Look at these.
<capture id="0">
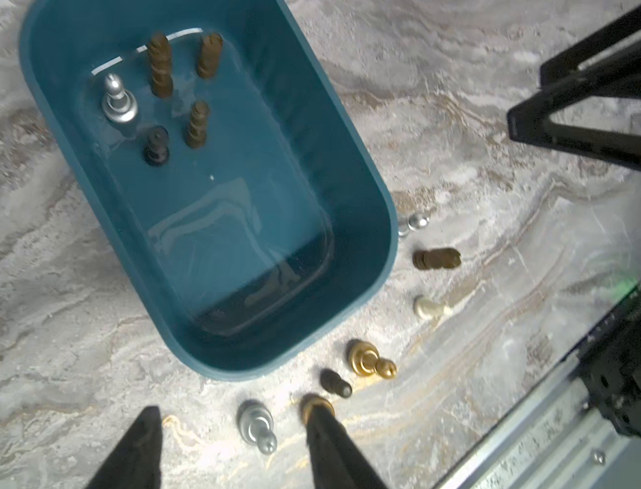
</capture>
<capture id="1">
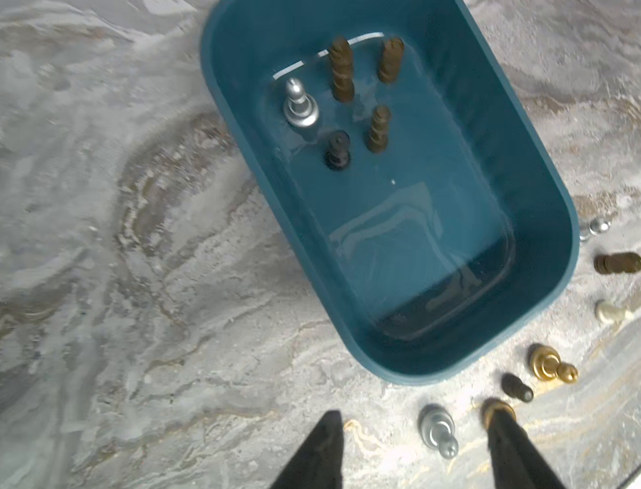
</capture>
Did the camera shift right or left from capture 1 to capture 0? Right
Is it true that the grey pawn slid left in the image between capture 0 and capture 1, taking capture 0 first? No
